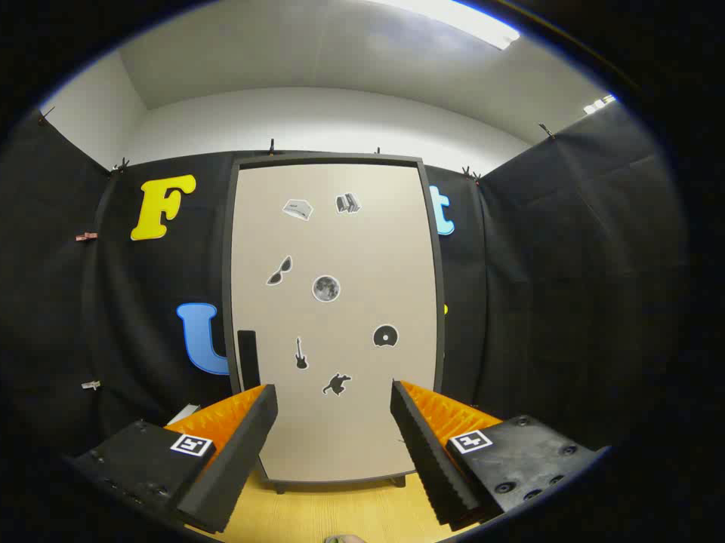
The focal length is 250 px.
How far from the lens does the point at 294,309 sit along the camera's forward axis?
38.0 centimetres

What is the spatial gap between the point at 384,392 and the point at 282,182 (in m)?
0.471

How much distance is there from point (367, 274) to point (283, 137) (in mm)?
1090

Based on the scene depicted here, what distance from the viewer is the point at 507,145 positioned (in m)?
1.541

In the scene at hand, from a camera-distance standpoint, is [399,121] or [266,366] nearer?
[266,366]

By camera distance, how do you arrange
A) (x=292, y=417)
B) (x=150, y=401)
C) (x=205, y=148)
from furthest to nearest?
1. (x=205, y=148)
2. (x=150, y=401)
3. (x=292, y=417)

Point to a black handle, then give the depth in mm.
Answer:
(248, 357), 350 mm

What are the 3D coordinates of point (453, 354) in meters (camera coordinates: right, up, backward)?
(0.467, -0.469, -1.120)

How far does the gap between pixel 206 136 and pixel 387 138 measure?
3.273 ft

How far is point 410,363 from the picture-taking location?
15.62 inches

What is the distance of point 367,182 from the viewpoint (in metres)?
0.435

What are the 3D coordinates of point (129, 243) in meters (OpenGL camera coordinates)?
(-0.938, 0.151, -0.668)

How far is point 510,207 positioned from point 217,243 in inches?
49.01

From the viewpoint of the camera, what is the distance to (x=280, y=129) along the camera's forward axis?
1039 mm

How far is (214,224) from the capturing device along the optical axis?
781 millimetres

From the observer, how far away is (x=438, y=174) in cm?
118.6

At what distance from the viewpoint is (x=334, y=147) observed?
3.726ft

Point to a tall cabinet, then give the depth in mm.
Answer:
(334, 249), 406 mm

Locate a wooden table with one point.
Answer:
(328,513)

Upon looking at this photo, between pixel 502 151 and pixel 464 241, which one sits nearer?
pixel 464 241
